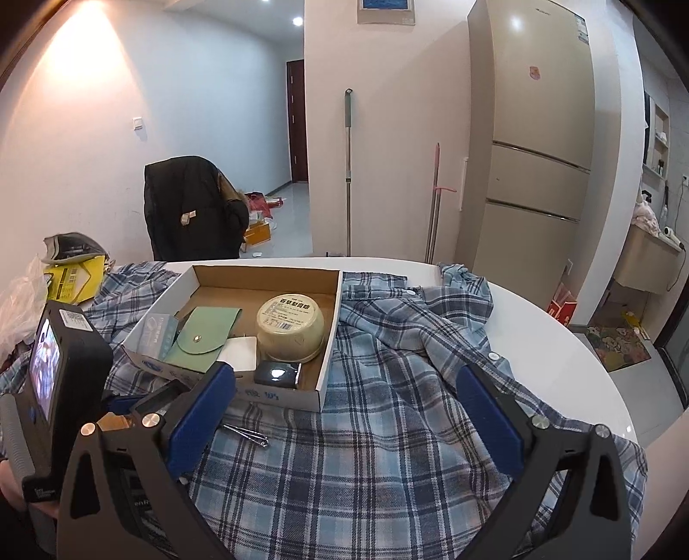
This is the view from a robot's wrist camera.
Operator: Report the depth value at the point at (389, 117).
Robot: approximately 124.1 cm
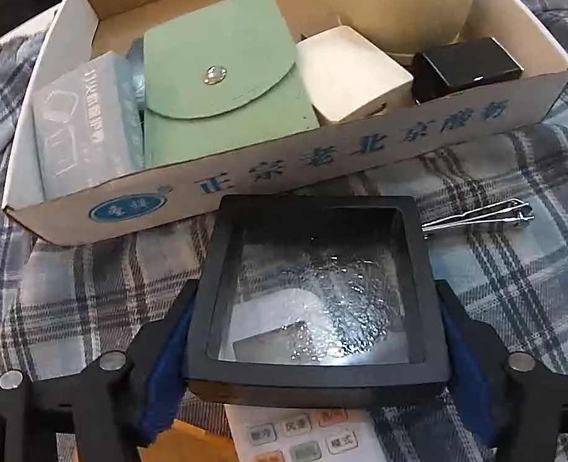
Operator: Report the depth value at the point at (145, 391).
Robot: approximately 7.4 cm
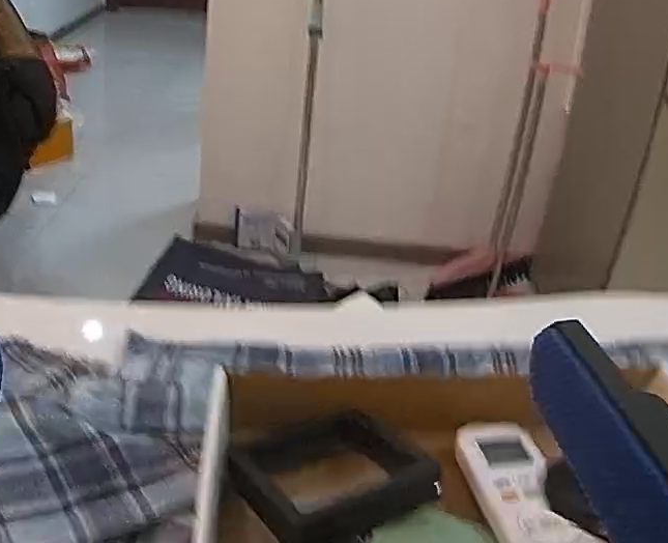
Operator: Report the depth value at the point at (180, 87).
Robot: approximately 285.8 cm
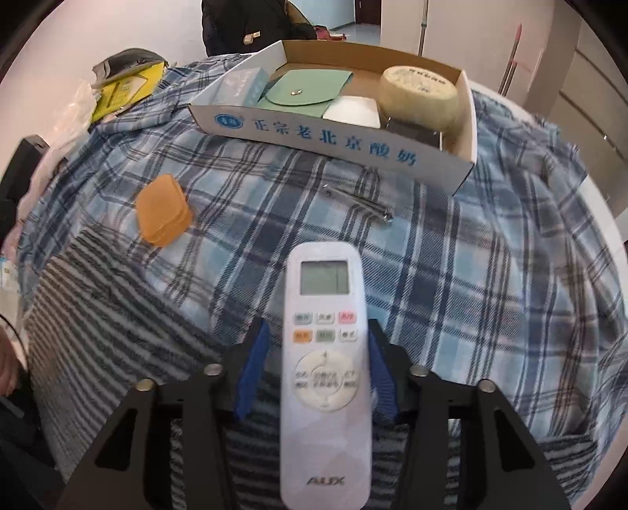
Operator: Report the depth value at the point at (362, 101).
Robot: approximately 17.0 cm
